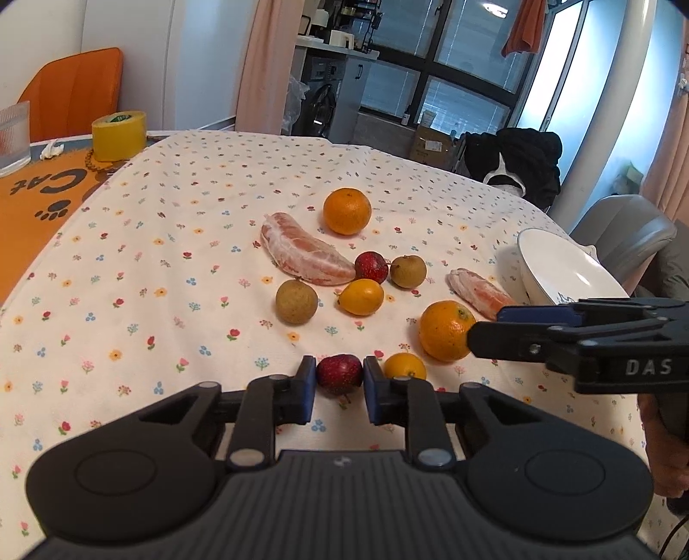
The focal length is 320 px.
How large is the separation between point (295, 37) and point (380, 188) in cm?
102.7

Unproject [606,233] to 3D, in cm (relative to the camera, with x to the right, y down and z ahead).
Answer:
(103.1, -21.4, 91.9)

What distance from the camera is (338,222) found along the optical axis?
26.6 cm

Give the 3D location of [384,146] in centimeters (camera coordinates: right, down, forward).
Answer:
(37.2, -124.6, 262.4)

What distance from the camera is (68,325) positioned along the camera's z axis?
14.4 cm

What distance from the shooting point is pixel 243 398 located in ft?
0.29

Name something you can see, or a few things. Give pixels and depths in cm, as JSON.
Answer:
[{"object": "cloth", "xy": [172, 241], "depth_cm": 21.7}]

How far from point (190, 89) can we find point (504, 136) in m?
1.15

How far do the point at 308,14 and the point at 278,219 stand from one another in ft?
5.45

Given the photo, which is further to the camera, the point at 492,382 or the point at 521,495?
the point at 492,382

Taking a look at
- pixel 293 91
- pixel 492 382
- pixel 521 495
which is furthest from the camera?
pixel 293 91

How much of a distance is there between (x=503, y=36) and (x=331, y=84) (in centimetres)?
165.1

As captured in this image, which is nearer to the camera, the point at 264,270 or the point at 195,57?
the point at 264,270

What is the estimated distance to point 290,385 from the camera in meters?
0.11

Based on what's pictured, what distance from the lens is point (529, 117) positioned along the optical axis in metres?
1.78

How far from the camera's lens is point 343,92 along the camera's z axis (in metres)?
1.94

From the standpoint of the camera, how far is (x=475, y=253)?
0.32 metres

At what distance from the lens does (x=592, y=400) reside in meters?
0.19
